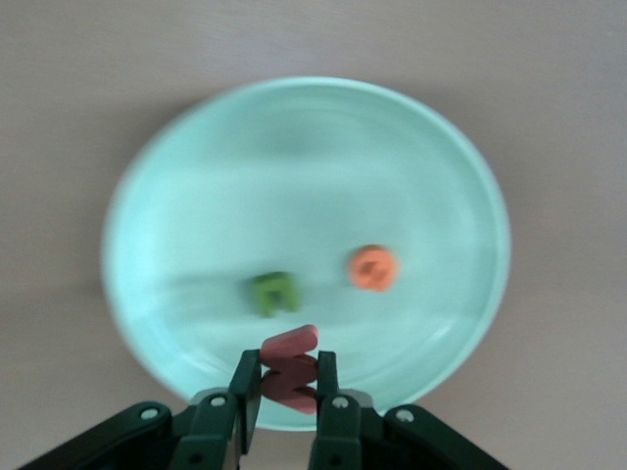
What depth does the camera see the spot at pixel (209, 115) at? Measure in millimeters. approximately 160 millimeters
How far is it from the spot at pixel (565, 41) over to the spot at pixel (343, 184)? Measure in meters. approximately 0.125 meters
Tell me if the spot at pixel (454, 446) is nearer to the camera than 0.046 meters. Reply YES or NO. NO
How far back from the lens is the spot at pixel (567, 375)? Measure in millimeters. approximately 258 millimeters
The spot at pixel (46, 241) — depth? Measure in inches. approximately 7.9 inches
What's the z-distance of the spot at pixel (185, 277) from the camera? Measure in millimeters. approximately 205 millimeters
